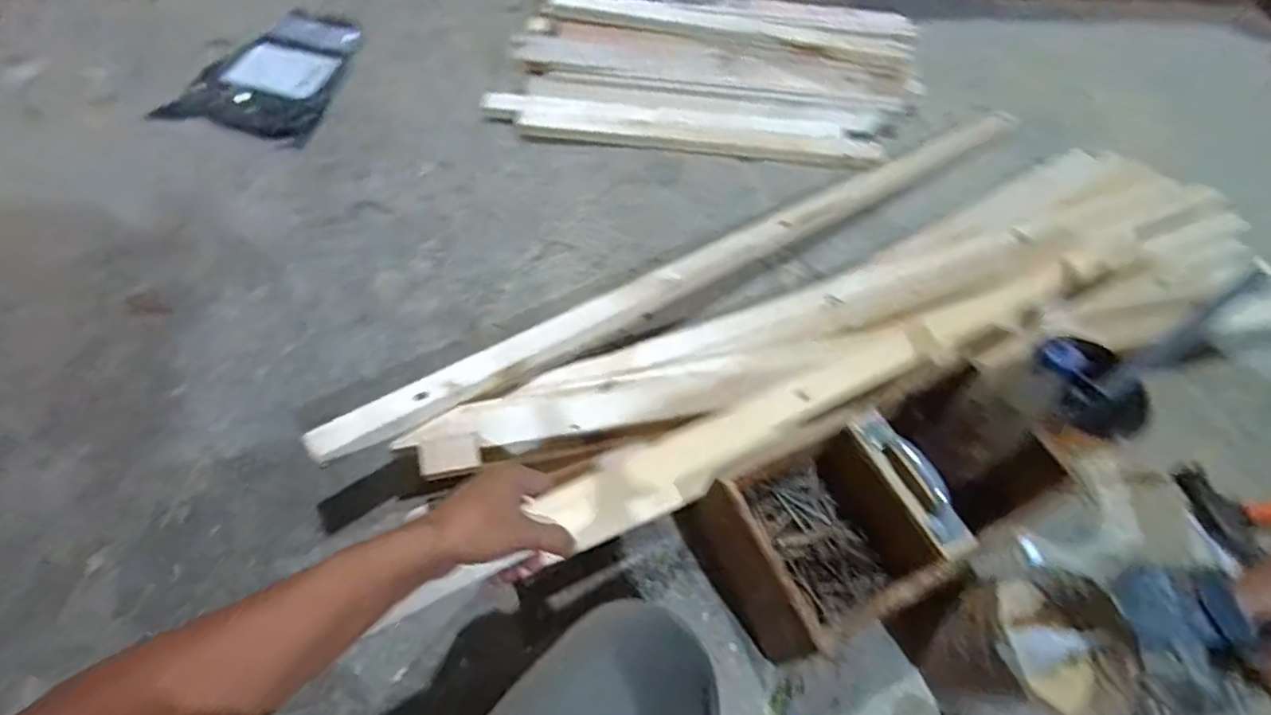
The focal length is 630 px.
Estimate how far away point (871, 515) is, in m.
0.540
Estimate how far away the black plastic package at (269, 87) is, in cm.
100.0
